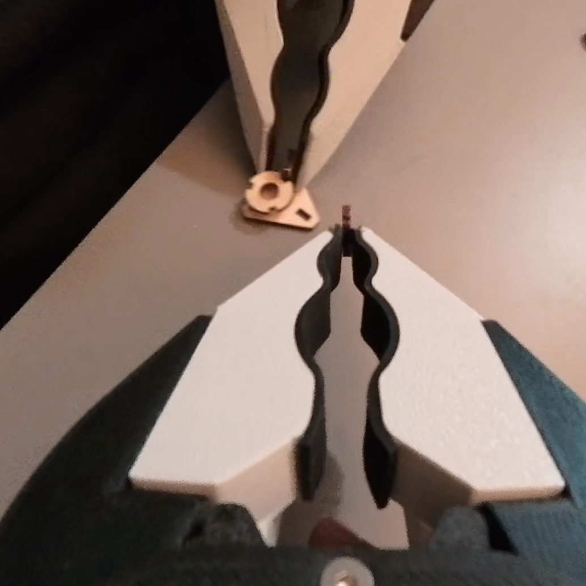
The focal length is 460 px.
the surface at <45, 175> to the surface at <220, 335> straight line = 0.137 m.
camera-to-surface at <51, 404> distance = 0.164 m.
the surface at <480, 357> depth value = 0.082 m.
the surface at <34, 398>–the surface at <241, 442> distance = 0.120 m.
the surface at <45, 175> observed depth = 0.189 m.
